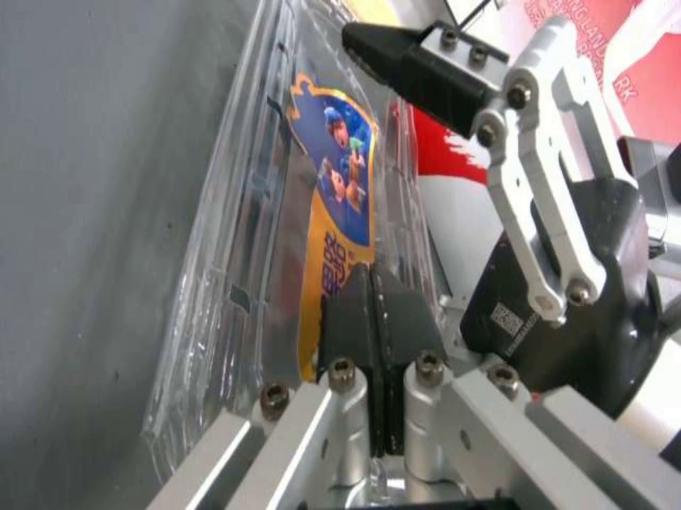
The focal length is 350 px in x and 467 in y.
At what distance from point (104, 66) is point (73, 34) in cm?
1.1

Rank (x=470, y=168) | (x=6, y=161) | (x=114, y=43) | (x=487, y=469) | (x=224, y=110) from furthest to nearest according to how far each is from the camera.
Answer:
1. (x=470, y=168)
2. (x=224, y=110)
3. (x=114, y=43)
4. (x=6, y=161)
5. (x=487, y=469)

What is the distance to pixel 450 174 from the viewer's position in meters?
0.322

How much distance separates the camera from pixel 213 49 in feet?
0.568

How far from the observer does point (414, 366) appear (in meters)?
0.089

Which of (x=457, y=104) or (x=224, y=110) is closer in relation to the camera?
(x=457, y=104)

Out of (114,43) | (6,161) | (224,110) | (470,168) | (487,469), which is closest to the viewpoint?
(487,469)

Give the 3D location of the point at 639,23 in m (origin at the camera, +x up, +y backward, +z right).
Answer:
(0.109, -0.211, 0.185)

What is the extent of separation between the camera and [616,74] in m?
0.215

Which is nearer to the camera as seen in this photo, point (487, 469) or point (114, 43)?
point (487, 469)

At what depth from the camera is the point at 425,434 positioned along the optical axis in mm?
85

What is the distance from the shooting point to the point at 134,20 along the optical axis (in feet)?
0.449

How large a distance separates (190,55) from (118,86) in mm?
43

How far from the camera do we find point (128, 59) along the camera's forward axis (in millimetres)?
131

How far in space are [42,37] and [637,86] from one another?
0.308m

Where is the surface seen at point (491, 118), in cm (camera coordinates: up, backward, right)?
(3.0, -9.8, 4.3)

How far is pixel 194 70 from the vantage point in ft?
0.517

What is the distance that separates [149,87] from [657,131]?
286 mm

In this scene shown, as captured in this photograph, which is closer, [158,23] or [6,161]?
[6,161]

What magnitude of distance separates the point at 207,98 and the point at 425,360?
134mm

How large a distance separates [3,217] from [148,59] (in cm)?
7.4

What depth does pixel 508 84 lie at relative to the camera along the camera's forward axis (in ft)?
0.318

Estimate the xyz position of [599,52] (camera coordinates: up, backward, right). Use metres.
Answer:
(0.116, -0.255, 0.193)
